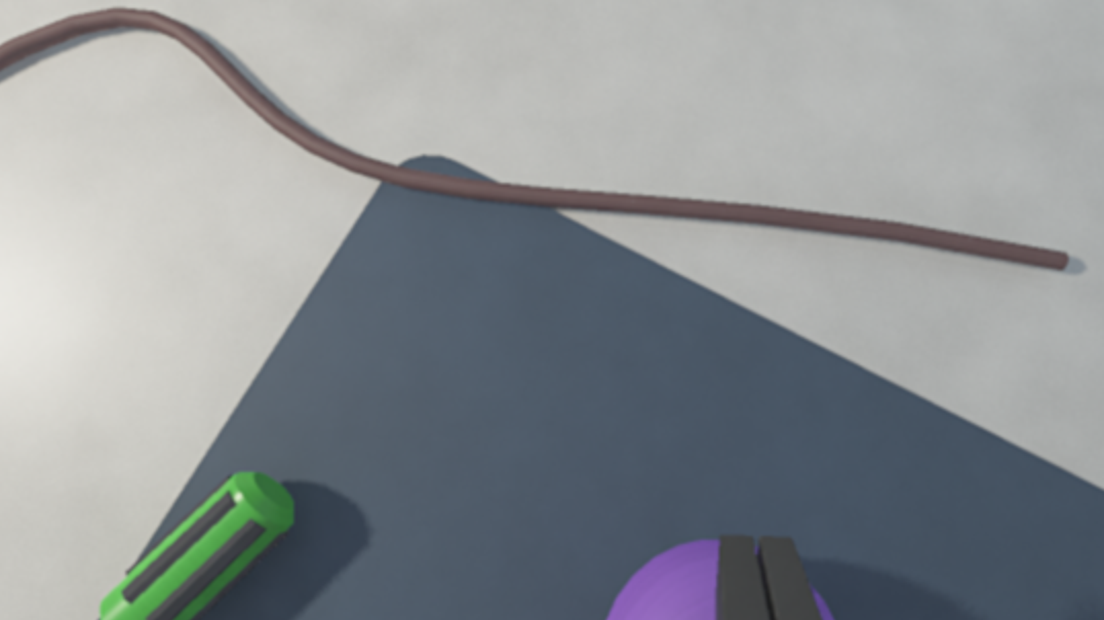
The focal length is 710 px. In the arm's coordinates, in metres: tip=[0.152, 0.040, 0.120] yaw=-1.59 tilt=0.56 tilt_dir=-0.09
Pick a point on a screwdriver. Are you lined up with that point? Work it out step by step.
Screwdriver: pixel (181, 577)
Going straight down, the gripper lands at: (719, 543)
Offset right in the picture ≈ -0.129 m
Offset up in the picture ≈ -0.013 m
Picture right, in the arm's axes = (cos(yaw), sin(yaw)) = (cos(-1.59), sin(-1.59)) = (-0.019, -1.000)
Picture up, in the arm's axes = (-sin(yaw), cos(yaw)) = (1.000, -0.019)
Move = offset right * picture right + offset up * picture up = -0.129 * (-0.019, -1.000) + (-0.013) * (1.000, -0.019) = (-0.011, 0.129) m
New position = tip + move = (0.152, 0.040) + (-0.011, 0.129) = (0.141, 0.169) m
Length of the move = sqrt((-0.011)^2 + 0.129^2) = 0.129 m
Lined up (within 0.02 m)? 0.129 >= 0.02, so no
